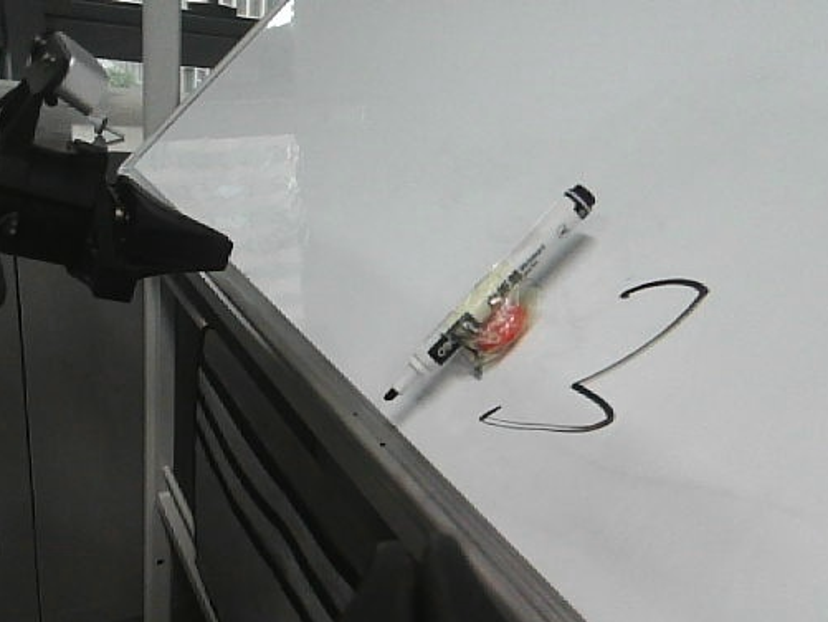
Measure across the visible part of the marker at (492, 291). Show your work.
Actual size ≈ 13.6 cm
Endpoints: (388, 400), (589, 192)
Size in pixels = sqrt((589 - 388)^2 + (400 - 192)^2) = 289 px
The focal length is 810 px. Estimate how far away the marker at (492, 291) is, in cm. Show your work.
Distance from the camera = focal length * actual size / size in pixels = 810 * 13.6 / 289 = 38.1 cm
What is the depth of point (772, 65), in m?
0.385
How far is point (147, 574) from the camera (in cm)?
120.0
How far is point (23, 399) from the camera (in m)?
1.072
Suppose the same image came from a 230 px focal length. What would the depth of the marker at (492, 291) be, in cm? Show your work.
Distance from the camera = focal length * actual size / size in pixels = 230 * 13.6 / 289 = 10.8 cm
